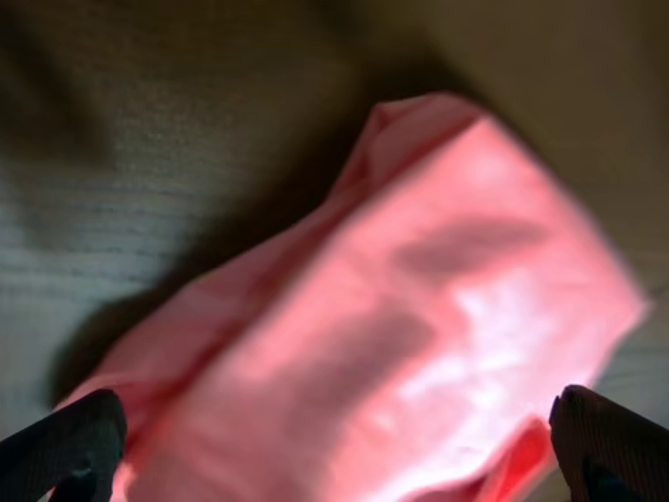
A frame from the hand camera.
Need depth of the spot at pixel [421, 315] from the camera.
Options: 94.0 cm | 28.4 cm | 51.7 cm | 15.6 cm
15.6 cm
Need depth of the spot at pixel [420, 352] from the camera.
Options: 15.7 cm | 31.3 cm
15.7 cm
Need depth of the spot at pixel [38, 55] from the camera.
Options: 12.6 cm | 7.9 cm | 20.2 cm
12.6 cm
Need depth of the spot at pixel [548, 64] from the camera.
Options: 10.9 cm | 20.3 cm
20.3 cm
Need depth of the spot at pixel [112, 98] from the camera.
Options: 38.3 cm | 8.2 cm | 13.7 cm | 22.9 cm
13.7 cm
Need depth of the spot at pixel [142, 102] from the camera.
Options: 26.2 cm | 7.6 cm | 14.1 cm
14.1 cm
